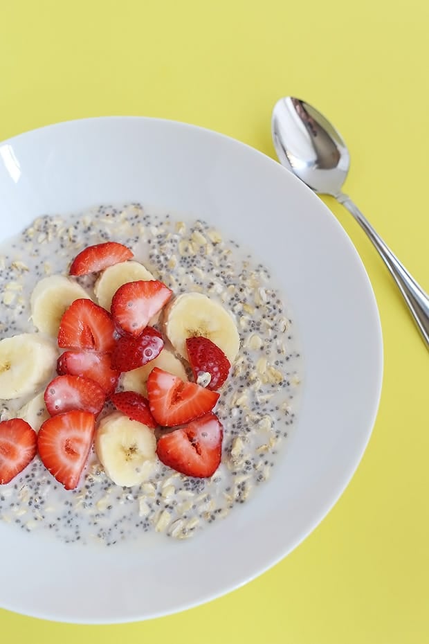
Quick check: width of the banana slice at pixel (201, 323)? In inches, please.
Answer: 1.4 in
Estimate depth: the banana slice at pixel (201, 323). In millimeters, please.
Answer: 429 mm
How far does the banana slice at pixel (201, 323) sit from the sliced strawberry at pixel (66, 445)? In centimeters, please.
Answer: 7.7 cm
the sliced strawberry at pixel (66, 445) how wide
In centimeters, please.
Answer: 2.2 cm
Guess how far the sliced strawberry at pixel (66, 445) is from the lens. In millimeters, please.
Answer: 406 mm
